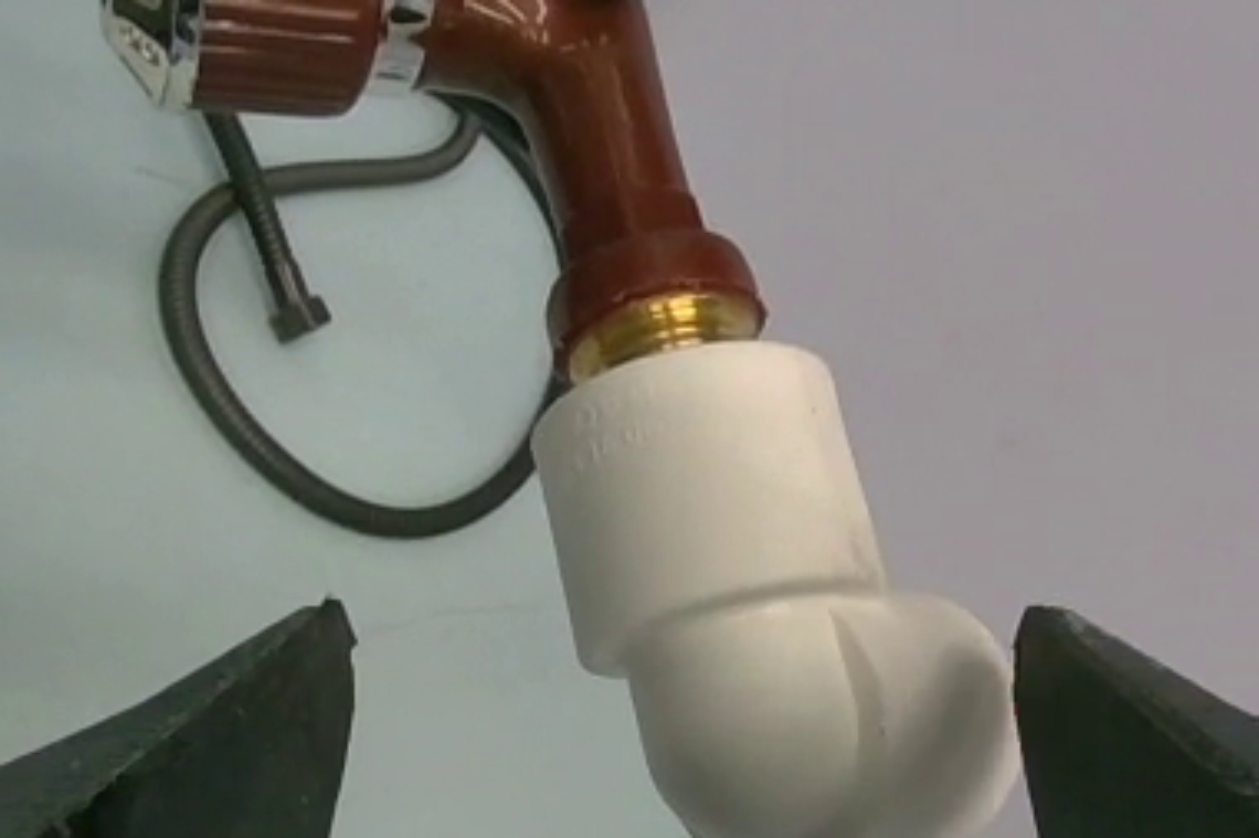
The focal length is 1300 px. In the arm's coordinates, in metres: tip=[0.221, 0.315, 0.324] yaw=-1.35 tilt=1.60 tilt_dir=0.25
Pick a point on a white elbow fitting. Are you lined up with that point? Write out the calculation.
White elbow fitting: pixel (826, 717)
Where the gripper would land if lowered straight down: (679, 631)
Offset right in the image ≈ 0.005 m
Offset up in the image ≈ -0.015 m
Image right, in the arm's axes = (cos(yaw), sin(yaw)) = (cos(-1.35), sin(-1.35)) = (0.219, -0.976)
Image up, in the arm's axes = (-sin(yaw), cos(yaw)) = (0.976, 0.219)
Move = offset right · image right + offset up · image up = 0.005 · (0.219, -0.976) + (-0.015) · (0.976, 0.219) = (-0.014, -0.008) m
Target = tip + move = (0.221, 0.315) + (-0.014, -0.008) = (0.207, 0.307) m
Length of the move = √((-0.014)² + (-0.008)²) = 0.016 m
Lined up (within 0.02 m)? 0.016 < 0.02, so yes
